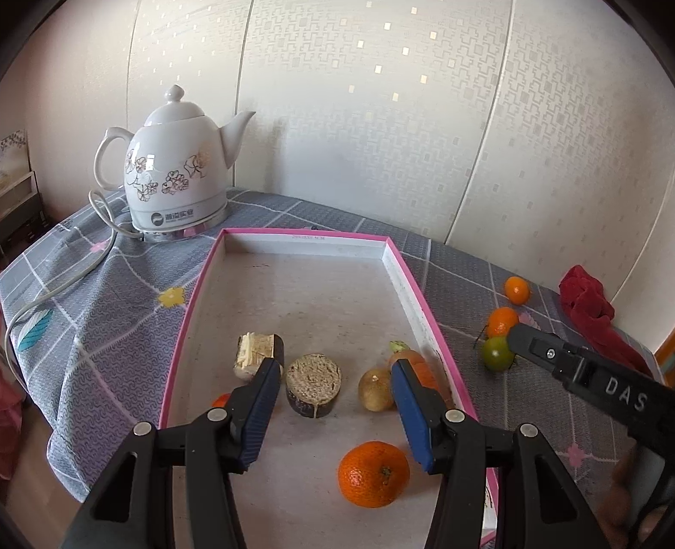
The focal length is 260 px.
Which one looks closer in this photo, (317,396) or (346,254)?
(317,396)

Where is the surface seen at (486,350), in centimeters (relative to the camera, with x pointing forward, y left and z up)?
(19.9, -13.2, -6.5)

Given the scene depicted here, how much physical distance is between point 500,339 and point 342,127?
13.27 inches

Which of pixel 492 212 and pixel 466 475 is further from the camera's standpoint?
pixel 492 212

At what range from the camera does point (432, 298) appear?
27.1 cm

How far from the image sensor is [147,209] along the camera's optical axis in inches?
9.85

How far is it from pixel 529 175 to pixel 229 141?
1.354 ft

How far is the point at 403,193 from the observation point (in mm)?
372

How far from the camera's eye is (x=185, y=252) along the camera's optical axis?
26.7 centimetres

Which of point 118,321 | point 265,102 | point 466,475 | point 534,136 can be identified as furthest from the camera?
point 265,102

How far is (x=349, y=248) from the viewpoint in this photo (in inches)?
11.59

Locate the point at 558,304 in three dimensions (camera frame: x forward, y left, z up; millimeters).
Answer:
(315, -359, -40)

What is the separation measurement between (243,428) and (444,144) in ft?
1.24

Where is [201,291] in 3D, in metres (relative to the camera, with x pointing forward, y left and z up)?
(0.195, 0.111, -0.012)

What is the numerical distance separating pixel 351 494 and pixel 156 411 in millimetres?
134

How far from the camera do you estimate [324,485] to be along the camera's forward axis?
11.6cm

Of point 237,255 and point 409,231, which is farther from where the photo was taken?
point 409,231

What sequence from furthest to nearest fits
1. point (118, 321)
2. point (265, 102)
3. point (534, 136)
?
point (265, 102), point (534, 136), point (118, 321)

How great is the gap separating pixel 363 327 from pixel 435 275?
13.6cm

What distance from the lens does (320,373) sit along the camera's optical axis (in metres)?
0.15

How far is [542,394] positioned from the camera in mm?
182

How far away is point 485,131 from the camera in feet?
0.92

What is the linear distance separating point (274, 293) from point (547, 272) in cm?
42.6
